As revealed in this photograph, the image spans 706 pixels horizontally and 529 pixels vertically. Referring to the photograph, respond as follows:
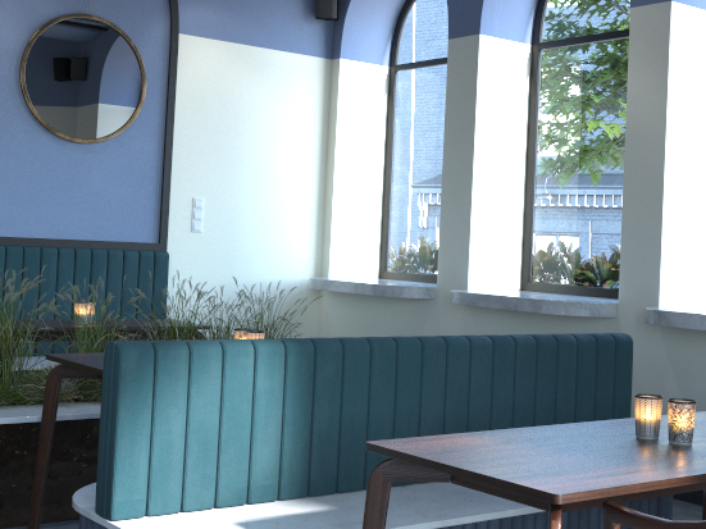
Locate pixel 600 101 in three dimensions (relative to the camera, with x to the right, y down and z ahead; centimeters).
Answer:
(158, -104, 713)

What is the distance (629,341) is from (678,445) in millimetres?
1491

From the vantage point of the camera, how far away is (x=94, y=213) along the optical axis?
773 centimetres

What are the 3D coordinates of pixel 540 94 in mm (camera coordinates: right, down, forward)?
(1266, -1153, 7579)

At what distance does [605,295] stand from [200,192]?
9.76ft

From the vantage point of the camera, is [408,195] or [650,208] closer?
[650,208]

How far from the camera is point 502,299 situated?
6.67 meters

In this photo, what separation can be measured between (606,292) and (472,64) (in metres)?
1.74

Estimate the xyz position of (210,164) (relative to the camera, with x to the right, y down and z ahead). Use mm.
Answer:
(-1011, -718, 8204)

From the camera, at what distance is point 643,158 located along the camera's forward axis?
6.19 m

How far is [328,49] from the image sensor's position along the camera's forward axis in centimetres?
874

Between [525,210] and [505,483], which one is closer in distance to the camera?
[505,483]

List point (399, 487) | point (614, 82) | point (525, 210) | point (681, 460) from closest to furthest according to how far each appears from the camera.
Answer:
point (681, 460), point (399, 487), point (614, 82), point (525, 210)

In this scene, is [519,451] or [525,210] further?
[525,210]

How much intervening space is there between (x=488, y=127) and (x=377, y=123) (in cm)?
164

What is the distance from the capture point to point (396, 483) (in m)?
3.88

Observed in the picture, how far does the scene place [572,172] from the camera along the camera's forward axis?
24.0 ft

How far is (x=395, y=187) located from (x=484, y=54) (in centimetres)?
176

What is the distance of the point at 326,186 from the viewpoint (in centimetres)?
877

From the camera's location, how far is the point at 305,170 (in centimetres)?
867

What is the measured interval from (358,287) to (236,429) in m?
4.38

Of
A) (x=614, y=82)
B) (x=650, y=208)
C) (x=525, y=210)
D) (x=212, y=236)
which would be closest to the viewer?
(x=650, y=208)

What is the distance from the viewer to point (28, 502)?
5.01m
